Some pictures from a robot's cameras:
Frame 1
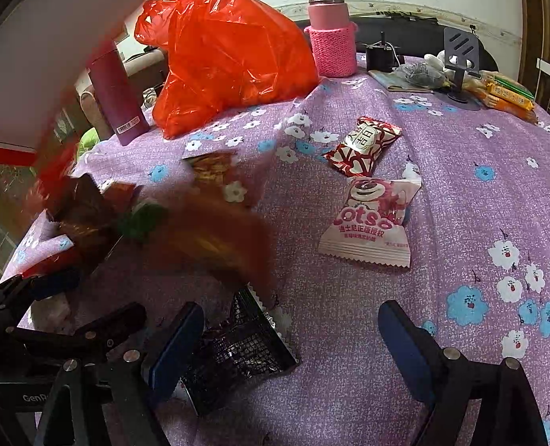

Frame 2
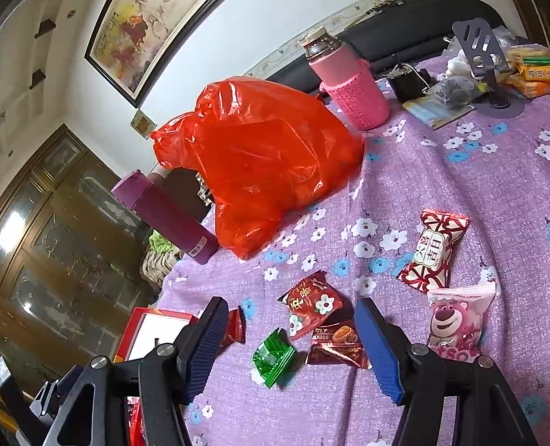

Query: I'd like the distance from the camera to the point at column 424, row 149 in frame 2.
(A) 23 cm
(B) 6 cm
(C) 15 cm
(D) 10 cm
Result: A
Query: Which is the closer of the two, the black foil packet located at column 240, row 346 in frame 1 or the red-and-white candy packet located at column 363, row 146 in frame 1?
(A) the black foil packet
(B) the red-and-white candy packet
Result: A
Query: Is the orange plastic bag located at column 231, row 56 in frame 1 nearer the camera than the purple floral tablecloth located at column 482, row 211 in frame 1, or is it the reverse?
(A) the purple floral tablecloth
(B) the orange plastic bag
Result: A
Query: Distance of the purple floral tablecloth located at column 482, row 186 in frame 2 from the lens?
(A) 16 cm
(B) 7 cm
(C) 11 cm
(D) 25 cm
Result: A
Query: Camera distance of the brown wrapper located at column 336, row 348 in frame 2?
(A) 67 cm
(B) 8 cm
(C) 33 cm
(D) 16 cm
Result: D
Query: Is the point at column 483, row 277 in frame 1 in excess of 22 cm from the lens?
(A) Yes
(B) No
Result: B
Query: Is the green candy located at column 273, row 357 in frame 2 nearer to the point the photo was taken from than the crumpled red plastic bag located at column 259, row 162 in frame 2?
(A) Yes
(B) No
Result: A
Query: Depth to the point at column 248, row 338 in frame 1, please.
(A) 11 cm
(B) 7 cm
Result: A
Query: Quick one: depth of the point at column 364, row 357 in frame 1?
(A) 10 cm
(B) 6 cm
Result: A
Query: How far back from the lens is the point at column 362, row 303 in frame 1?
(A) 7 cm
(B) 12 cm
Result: B
